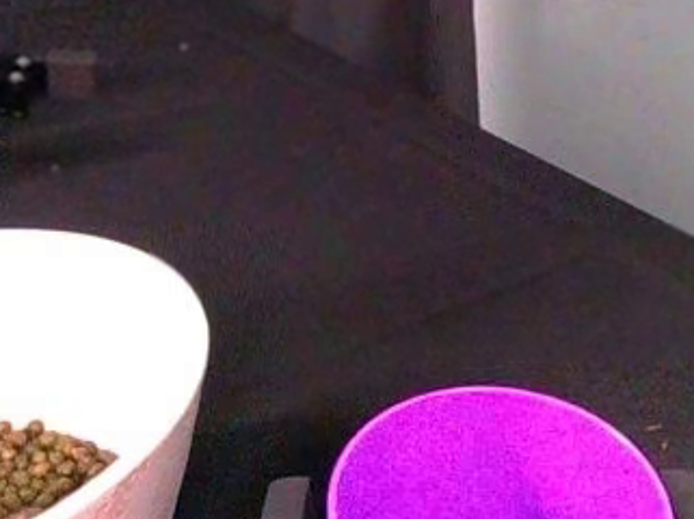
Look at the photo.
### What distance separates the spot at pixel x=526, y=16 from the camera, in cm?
86.6cm

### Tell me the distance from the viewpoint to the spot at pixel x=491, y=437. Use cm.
16.3cm

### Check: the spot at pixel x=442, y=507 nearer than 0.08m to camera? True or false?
false

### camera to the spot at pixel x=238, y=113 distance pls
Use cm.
55.3cm

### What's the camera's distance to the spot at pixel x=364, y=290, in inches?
15.0in

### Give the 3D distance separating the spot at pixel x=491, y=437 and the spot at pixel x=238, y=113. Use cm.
42.1cm

